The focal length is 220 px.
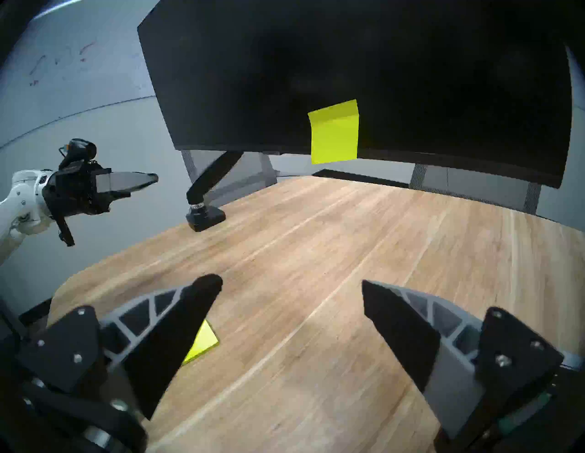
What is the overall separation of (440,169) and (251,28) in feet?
2.62

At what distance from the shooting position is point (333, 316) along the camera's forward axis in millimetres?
326

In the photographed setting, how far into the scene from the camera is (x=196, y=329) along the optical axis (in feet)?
0.28

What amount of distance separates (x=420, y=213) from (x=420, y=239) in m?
0.14

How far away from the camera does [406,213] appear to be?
58.4 centimetres

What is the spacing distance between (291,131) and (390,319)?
301 millimetres

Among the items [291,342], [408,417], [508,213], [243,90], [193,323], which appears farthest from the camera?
[508,213]

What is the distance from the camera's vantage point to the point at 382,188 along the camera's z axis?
0.76 metres

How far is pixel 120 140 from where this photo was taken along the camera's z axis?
140.6 cm

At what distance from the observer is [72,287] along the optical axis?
42.8 centimetres

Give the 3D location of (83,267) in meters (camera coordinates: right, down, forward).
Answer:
(-1.502, 0.334, 1.385)

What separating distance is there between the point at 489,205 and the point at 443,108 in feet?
1.96

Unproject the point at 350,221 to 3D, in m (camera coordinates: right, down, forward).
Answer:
(0.160, -0.002, 0.573)

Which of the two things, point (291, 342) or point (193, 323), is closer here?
point (193, 323)

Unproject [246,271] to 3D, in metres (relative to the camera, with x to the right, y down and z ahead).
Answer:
(-0.085, 0.099, 0.440)

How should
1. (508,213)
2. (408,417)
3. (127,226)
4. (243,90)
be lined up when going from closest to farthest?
(408,417) → (243,90) → (508,213) → (127,226)

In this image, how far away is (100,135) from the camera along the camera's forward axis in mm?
1301

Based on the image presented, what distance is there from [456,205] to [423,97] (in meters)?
0.54

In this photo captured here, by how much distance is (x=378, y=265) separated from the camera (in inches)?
16.34

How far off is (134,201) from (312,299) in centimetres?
171.8

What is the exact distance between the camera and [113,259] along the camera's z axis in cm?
51.7

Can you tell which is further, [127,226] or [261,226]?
[127,226]
